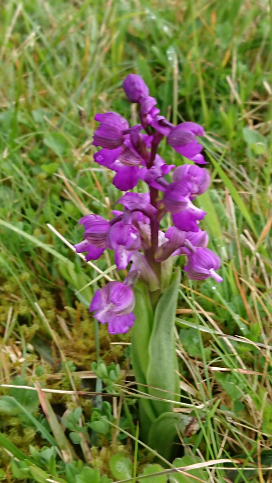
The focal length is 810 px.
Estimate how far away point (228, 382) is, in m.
0.241
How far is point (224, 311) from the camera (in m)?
0.269
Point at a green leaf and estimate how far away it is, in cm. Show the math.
Position in the image: (142, 353)
Opposite edges: (138, 282), (144, 440)
Span in pixels = sqrt((144 - 138)**2 + (440 - 282)**2) = 158 px
Real span ~ 4.3 cm
Depth = focal length * real span / span in pixels = 810 * 4.3 / 158 = 22.0 cm
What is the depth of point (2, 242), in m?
0.291
